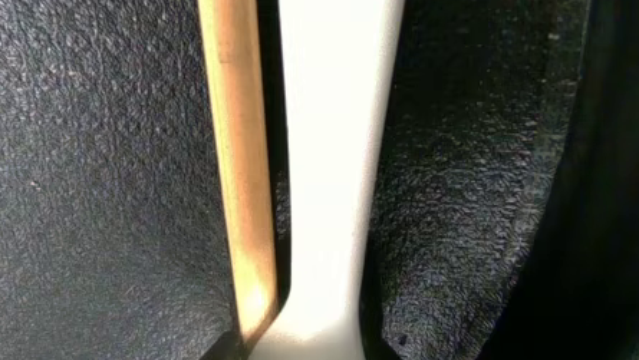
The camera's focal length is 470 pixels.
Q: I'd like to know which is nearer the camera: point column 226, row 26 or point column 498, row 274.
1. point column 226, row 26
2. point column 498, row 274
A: 1
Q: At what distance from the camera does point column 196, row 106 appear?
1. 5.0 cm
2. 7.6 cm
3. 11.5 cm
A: 2
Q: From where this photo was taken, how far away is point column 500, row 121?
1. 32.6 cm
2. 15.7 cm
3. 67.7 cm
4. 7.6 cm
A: 4
